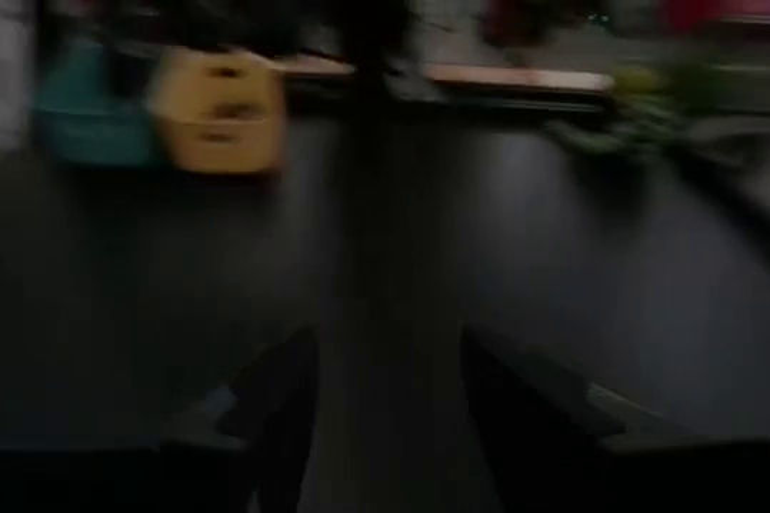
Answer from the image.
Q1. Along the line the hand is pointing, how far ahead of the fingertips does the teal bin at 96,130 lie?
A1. 12.2 in.

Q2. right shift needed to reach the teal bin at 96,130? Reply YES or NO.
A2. NO.

